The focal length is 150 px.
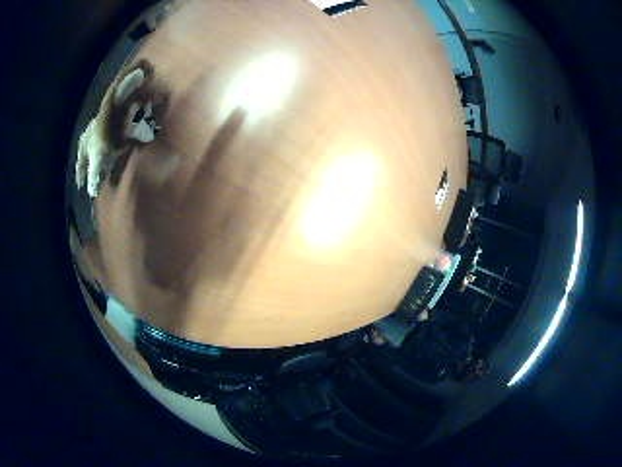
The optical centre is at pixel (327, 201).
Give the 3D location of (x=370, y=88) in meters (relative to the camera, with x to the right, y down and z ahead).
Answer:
(0.071, -0.184, 0.204)

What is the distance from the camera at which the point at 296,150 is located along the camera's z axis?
0.17 m

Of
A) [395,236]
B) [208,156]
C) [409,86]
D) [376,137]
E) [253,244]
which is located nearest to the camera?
[208,156]

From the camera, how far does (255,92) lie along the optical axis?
12.6 centimetres

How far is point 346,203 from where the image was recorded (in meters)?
0.24

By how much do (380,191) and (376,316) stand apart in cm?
63.5

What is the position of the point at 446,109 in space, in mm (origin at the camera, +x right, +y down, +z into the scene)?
(474, -354, 421)

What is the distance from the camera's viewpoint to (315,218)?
214 millimetres

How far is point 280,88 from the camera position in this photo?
13.9 cm

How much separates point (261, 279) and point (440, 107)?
695mm

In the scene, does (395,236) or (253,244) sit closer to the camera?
(253,244)

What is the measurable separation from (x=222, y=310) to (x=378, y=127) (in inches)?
15.93

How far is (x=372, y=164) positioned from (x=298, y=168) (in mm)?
137

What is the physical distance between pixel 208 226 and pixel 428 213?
25.20 inches

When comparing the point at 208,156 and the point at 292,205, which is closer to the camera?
the point at 208,156

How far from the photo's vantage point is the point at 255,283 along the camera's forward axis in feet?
0.60

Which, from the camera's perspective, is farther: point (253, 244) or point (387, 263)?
point (387, 263)

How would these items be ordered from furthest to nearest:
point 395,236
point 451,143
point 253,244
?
1. point 451,143
2. point 395,236
3. point 253,244

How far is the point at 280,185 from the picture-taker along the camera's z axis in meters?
0.17

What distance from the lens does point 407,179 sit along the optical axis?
333 mm

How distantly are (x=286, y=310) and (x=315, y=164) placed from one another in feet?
0.89

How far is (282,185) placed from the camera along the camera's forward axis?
174mm

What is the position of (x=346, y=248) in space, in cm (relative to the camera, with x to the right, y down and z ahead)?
(3.6, 9.6, 27.2)
